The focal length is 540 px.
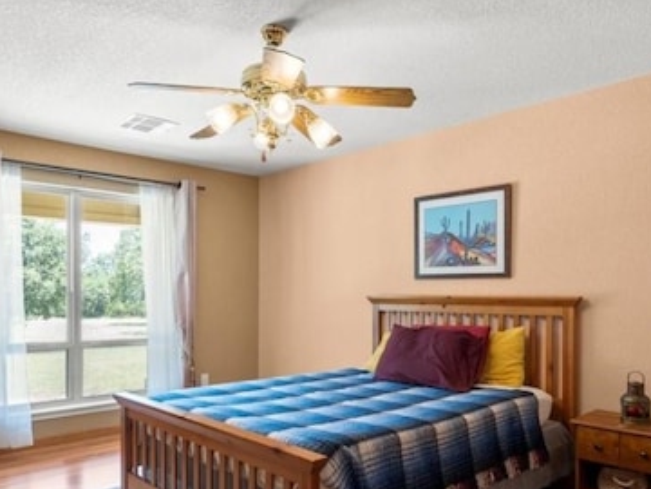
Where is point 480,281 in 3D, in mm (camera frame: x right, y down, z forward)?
(1091, 276, 3856)

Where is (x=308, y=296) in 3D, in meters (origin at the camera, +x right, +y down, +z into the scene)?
(-0.17, 0.50, 5.09)

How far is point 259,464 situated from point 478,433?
115 centimetres

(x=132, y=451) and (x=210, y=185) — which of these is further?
(x=210, y=185)

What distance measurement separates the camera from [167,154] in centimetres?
480

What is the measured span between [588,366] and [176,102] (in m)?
3.03

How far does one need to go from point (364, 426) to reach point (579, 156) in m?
2.23

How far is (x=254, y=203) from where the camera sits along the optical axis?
566 centimetres

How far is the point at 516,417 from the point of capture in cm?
288

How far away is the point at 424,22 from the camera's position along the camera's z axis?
100 inches

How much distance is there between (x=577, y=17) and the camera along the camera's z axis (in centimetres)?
254

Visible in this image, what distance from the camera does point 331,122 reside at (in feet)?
12.9

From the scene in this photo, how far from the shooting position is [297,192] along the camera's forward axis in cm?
529

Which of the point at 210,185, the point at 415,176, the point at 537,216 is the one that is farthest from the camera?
the point at 210,185

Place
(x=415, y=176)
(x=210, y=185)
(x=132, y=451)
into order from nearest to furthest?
(x=132, y=451) → (x=415, y=176) → (x=210, y=185)

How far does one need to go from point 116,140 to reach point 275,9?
2.42 m

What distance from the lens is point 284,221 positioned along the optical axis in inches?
212

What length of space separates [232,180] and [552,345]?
3415 millimetres

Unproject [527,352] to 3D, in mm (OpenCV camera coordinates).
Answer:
(1306, 710, 3501)

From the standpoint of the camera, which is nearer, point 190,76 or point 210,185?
point 190,76

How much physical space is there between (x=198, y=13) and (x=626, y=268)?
8.77 ft

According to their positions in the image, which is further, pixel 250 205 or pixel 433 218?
pixel 250 205

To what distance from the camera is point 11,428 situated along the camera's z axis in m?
3.75
